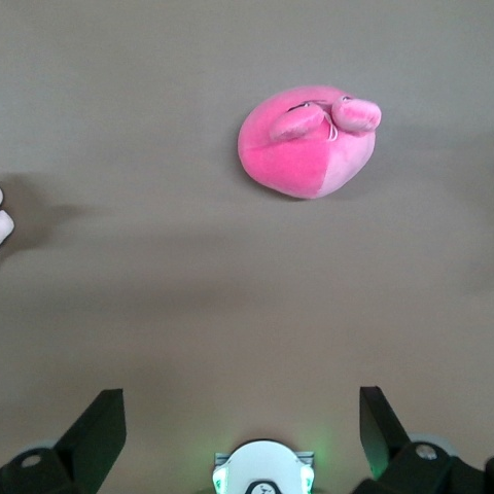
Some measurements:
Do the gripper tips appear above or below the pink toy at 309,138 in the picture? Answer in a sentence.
In the picture, the gripper tips are below the pink toy at 309,138.

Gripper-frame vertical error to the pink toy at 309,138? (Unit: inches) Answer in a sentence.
In the tool frame, the vertical correction needed to align with the pink toy at 309,138 is 6.1 in up.

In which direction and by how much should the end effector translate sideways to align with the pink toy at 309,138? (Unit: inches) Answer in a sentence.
Taken left-right from the claw, the pink toy at 309,138 is located 2.4 in right.

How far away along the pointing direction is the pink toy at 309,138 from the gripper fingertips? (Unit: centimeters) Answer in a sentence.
The axial distance from the jaws to the pink toy at 309,138 is 33.2 cm.

